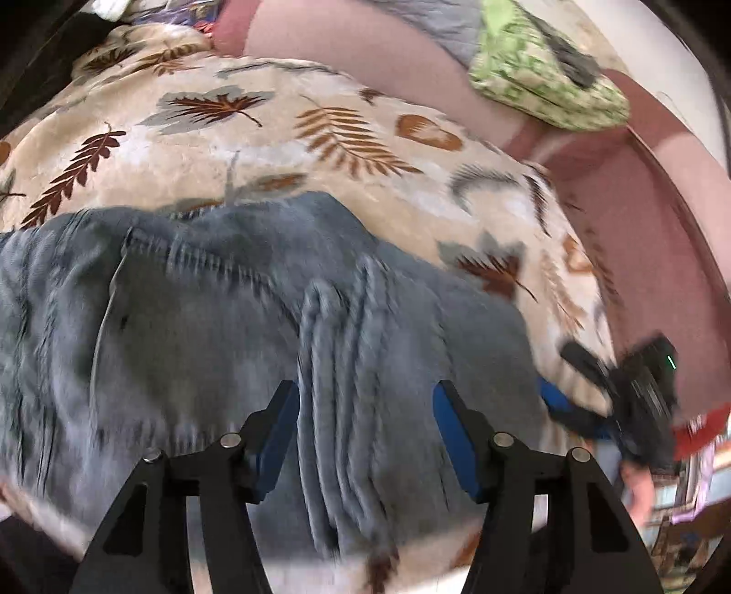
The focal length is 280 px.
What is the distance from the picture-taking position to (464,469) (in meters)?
0.073

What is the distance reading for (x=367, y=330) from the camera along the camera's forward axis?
16.9 centimetres

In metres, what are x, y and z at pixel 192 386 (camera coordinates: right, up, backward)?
(-0.086, -0.037, -0.119)

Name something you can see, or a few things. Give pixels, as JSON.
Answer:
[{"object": "green patterned cloth", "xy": [548, 78]}, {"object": "pink bedding", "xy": [640, 229]}]

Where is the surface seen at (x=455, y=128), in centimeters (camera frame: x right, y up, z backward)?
(17.4, 35.3, -43.4)

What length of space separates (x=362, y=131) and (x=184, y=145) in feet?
0.677

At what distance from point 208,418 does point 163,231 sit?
0.346 feet

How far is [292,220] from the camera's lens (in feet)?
0.592

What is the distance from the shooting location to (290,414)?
100 mm

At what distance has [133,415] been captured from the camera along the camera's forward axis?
0.302ft

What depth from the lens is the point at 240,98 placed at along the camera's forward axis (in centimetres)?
23.8

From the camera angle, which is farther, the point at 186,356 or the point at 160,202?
the point at 160,202

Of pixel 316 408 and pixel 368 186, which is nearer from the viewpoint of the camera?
pixel 316 408

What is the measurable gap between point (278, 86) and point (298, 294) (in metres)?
0.319

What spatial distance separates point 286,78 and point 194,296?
0.365m

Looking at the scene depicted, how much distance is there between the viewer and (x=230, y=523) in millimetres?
44

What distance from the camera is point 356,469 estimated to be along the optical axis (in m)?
0.133
